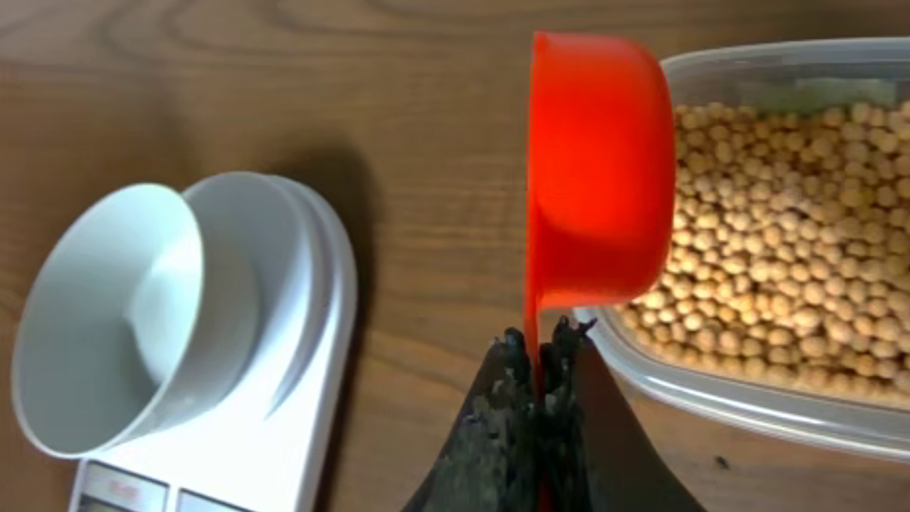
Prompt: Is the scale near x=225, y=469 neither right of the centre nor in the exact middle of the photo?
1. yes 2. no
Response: 1. yes

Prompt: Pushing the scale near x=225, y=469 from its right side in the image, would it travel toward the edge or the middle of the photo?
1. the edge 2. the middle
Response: 1. the edge

